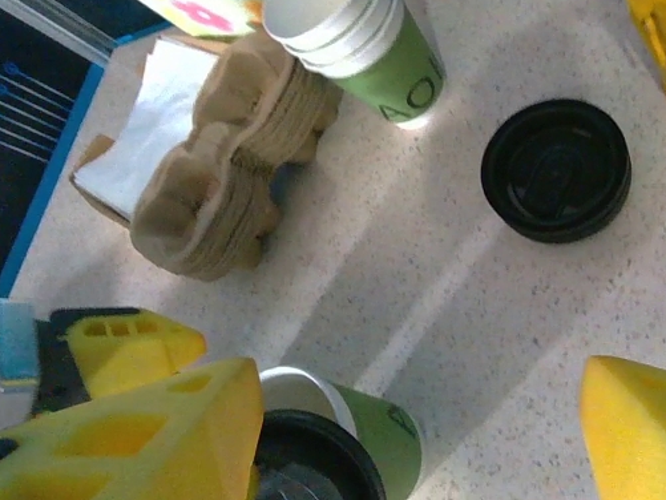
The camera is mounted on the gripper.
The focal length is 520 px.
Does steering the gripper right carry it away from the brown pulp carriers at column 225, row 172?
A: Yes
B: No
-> A
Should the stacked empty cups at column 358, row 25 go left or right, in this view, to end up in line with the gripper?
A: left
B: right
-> B
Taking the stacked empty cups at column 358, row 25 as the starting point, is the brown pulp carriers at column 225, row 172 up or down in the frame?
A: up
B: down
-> B
